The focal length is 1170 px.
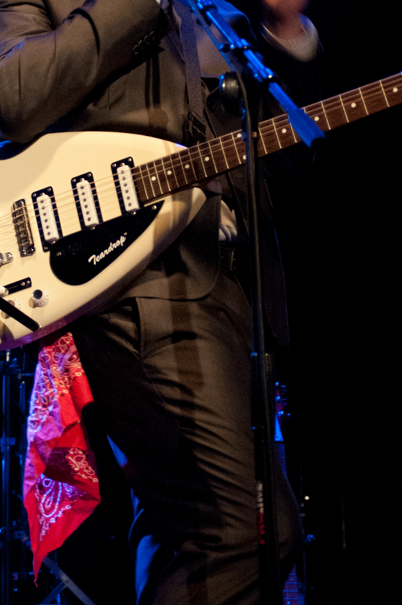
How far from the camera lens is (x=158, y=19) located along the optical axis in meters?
2.35

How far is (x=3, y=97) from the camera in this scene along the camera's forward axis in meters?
2.25

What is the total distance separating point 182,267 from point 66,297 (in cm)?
24

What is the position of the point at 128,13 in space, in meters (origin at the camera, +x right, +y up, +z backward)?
(-0.14, 0.57, -2.28)

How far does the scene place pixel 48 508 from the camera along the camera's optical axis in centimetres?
241

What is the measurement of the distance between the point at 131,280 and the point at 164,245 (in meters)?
0.10

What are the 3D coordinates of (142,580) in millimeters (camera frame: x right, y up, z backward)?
(-112, -526, -2283)

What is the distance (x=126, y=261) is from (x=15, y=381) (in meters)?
3.71

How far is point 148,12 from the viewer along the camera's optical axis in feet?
7.56

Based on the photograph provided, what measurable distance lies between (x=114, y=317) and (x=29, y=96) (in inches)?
18.3

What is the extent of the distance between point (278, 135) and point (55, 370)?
662 millimetres

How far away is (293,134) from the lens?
2.40 m

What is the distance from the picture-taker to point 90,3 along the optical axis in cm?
229

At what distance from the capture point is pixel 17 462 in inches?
228

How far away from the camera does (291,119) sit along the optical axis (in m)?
2.03

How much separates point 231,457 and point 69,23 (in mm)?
895

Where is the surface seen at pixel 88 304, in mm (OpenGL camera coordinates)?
(-221, -3, -2301)

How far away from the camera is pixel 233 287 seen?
2424 millimetres
